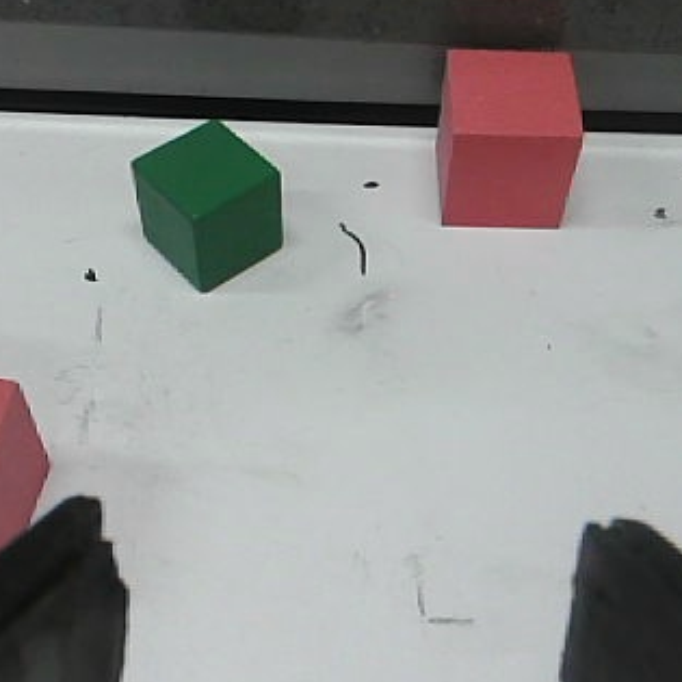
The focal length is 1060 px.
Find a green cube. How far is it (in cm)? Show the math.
Position in the image: (204, 187)
Endpoints: (178, 137), (244, 269)
Size in the image = sqrt((244 - 178)**2 + (269 - 137)**2) = 148 px
Real size ~ 6.5 cm
Distance = focal length * real size / size in the image = 1060 * 6.5 / 148 = 46.6 cm
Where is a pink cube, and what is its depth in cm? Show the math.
Position in the image: (512, 111)
Endpoints: (509, 53), (509, 226)
Size in the image = 226 - 53 = 173 px
Real size ~ 8.1 cm
Distance = focal length * real size / size in the image = 1060 * 8.1 / 173 = 49.6 cm
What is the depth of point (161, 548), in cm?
40.5
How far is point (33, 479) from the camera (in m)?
0.406
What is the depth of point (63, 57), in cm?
53.5
